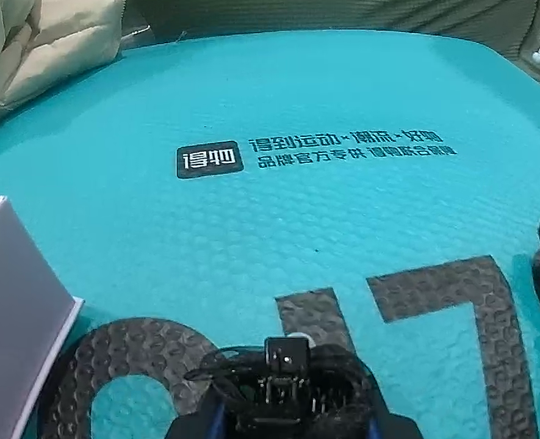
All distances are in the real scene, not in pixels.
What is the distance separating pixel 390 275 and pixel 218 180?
108 millimetres

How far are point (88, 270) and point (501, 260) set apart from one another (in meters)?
0.205

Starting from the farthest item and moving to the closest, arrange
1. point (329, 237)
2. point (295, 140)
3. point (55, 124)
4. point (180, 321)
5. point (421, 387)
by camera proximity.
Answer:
1. point (55, 124)
2. point (295, 140)
3. point (329, 237)
4. point (180, 321)
5. point (421, 387)

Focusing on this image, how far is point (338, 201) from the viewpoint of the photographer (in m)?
0.195

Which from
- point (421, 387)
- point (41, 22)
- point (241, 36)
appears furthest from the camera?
point (241, 36)

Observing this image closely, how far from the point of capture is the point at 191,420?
0.280 feet

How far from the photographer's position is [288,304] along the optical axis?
0.484 ft

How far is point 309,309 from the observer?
0.146 m

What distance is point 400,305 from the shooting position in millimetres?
146

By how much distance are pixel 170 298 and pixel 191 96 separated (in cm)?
20.6

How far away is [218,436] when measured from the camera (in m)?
0.082

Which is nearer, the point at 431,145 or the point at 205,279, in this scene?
the point at 205,279

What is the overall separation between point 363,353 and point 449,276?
0.196 feet

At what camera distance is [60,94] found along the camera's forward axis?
1.144 feet

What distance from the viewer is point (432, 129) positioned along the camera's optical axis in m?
0.264

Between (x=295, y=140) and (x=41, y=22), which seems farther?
(x=41, y=22)

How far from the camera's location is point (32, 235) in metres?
0.185

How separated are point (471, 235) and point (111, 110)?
0.941ft

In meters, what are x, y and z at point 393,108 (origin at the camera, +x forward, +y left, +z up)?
(0.285, -0.098, 0.093)

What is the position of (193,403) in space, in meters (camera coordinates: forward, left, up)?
(0.117, 0.028, -0.063)

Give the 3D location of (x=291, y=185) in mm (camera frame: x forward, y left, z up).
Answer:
(205, -12, 19)

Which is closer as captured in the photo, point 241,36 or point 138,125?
point 138,125
